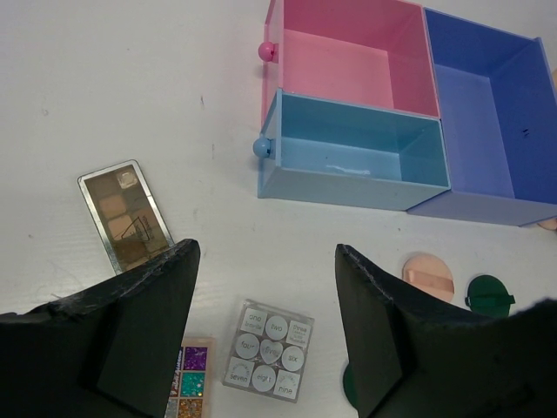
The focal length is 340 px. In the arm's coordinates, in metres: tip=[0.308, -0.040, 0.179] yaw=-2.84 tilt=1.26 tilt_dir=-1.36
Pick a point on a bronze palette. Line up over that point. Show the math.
Bronze palette: at (134, 234)
Where the gripper would land: (222, 296)
Error right in the picture ≈ -0.079 m
Error up in the picture ≈ 0.048 m
Picture right, in the arm's axes = (cos(yaw), sin(yaw)) = (cos(-2.84), sin(-2.84)) = (-0.955, -0.297)
Picture up, in the arm's axes = (-sin(yaw), cos(yaw)) = (0.297, -0.955)
Move = error right * picture right + error up * picture up = -0.079 * (-0.955, -0.297) + 0.048 * (0.297, -0.955) = (0.090, -0.022) m
New position = tip + move = (0.308, -0.040) + (0.090, -0.022) = (0.398, -0.062) m
Length of the move = sqrt(0.090^2 + (-0.022)^2) = 0.093 m
Lined up before moving (within 0.02 m)? 0.093 >= 0.02, so no
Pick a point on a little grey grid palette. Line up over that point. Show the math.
Little grey grid palette: at (267, 359)
Where the gripper would land: (222, 296)
Error right in the picture ≈ 0.040 m
Error up in the picture ≈ -0.051 m
Picture right, in the arm's axes = (cos(yaw), sin(yaw)) = (cos(-2.84), sin(-2.84)) = (-0.955, -0.297)
Picture up, in the arm's axes = (-sin(yaw), cos(yaw)) = (0.297, -0.955)
Move = error right * picture right + error up * picture up = 0.040 * (-0.955, -0.297) + (-0.051) * (0.297, -0.955) = (-0.053, 0.037) m
New position = tip + move = (0.308, -0.040) + (-0.053, 0.037) = (0.255, -0.003) m
Length of the move = sqrt((-0.053)^2 + 0.037^2) = 0.065 m
Lined up before moving (within 0.02 m)? 0.065 >= 0.02, so no
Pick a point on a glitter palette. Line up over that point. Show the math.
Glitter palette: at (188, 401)
Where the gripper would land: (222, 296)
Error right in the picture ≈ -0.022 m
Error up in the picture ≈ -0.081 m
Picture right, in the arm's axes = (cos(yaw), sin(yaw)) = (cos(-2.84), sin(-2.84)) = (-0.955, -0.297)
Picture up, in the arm's axes = (-sin(yaw), cos(yaw)) = (0.297, -0.955)
Move = error right * picture right + error up * picture up = -0.022 * (-0.955, -0.297) + (-0.081) * (0.297, -0.955) = (-0.003, 0.084) m
New position = tip + move = (0.308, -0.040) + (-0.003, 0.084) = (0.305, 0.044) m
Length of the move = sqrt((-0.003)^2 + 0.084^2) = 0.084 m
Lined up before moving (within 0.02 m)? 0.084 >= 0.02, so no
